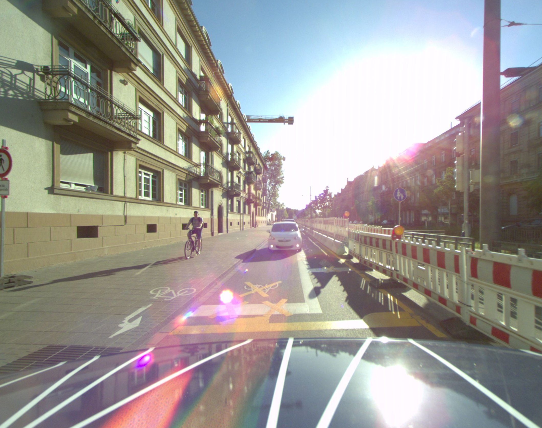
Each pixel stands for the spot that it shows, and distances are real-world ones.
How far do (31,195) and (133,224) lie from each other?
4.07 meters

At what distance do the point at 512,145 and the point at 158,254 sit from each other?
4212 cm

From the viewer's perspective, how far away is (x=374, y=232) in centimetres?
1111

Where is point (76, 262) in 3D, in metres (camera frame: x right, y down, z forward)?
(-6.30, 1.60, 8.17)

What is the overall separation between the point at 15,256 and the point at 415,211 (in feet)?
199

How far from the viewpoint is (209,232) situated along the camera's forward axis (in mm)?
20140

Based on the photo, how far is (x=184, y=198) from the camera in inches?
662

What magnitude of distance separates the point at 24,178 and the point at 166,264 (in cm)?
429

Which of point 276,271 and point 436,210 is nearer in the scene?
point 276,271

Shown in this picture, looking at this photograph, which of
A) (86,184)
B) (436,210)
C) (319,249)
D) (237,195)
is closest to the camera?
(86,184)

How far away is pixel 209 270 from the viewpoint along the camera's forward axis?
25.2 ft

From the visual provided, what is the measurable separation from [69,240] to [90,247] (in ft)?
2.64

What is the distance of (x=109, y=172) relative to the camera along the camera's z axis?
9.67m

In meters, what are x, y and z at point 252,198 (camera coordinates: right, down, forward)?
(-2.56, -2.30, 36.49)

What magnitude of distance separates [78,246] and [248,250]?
262 inches

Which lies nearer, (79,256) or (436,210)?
(79,256)

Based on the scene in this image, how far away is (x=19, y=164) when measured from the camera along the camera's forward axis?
6707 mm

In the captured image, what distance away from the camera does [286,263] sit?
28.8 feet

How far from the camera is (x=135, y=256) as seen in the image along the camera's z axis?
10120 millimetres

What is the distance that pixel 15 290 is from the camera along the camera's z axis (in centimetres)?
528

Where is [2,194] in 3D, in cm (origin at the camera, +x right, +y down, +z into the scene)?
(-526, -38, 513)

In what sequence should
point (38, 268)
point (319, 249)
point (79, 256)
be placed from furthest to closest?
point (319, 249), point (79, 256), point (38, 268)
